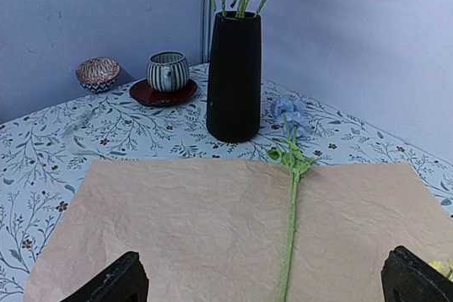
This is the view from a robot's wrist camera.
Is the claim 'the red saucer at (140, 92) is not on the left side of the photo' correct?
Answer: No
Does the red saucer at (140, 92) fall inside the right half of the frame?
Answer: No
